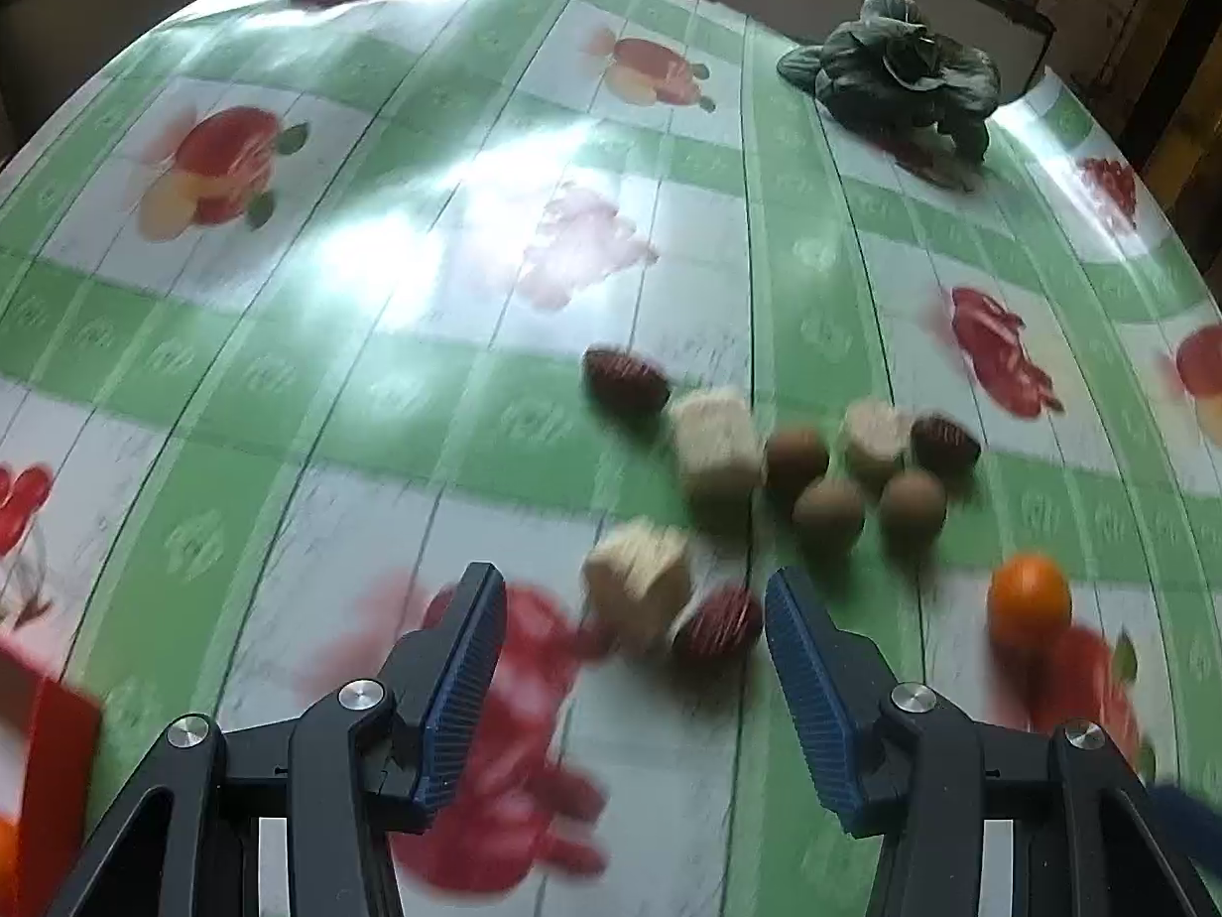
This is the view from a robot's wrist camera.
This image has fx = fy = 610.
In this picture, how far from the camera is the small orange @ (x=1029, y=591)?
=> Looks like 16.2 centimetres.
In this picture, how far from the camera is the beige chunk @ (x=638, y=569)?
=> Looks like 14.7 centimetres.
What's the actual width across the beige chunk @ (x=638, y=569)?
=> Best guess: 2.7 centimetres.
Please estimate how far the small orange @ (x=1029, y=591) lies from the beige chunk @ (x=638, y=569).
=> Estimated: 12.8 centimetres.
